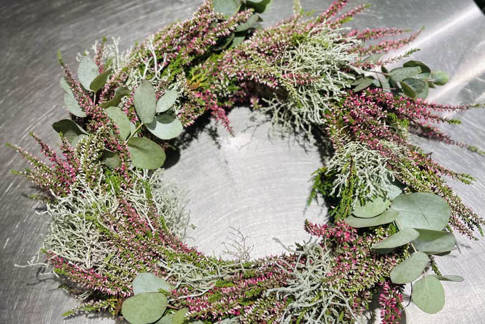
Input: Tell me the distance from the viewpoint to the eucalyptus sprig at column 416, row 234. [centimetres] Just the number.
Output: 36.1
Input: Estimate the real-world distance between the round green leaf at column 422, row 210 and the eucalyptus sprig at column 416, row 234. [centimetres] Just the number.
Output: 2.5
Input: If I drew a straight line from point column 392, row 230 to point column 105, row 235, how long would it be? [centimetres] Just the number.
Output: 22.2
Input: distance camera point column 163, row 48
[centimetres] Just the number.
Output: 41.6
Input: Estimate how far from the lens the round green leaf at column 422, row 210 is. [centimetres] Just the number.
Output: 37.7
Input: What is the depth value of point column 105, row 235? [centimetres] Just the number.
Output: 37.1
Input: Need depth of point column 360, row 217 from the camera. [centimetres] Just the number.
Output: 38.1
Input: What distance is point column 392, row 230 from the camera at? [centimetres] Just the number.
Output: 37.4
